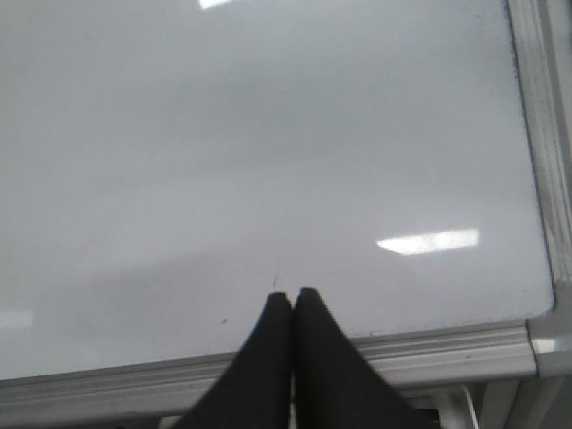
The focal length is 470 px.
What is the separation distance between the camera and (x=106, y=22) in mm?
184

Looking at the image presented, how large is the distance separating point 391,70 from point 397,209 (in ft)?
0.165

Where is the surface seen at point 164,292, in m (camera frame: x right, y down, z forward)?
(-0.046, 0.029, 0.183)

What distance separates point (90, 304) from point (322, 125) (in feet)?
0.369

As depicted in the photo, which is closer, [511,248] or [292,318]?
[292,318]

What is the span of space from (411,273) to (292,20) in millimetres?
102

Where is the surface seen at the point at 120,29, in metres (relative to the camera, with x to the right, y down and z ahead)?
(-0.064, -0.071, 0.183)

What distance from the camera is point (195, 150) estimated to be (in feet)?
0.594

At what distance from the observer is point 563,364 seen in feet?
0.517

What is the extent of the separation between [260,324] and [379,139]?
0.098 m

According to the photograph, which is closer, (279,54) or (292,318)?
(292,318)

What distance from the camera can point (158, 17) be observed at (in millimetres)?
181

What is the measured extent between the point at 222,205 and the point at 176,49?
0.063 metres

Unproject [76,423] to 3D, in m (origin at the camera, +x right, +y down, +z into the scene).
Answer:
(-0.078, 0.078, 0.184)

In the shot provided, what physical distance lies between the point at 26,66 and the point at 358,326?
162mm

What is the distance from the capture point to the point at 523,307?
6.40 inches

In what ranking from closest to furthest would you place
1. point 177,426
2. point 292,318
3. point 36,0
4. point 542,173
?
point 177,426 → point 292,318 → point 542,173 → point 36,0

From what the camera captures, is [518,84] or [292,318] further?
[518,84]

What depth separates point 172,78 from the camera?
0.182m

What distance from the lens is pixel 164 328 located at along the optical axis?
18.2 cm

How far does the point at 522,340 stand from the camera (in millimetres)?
161

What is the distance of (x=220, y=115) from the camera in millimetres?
180

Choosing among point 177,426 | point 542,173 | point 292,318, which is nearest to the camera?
point 177,426
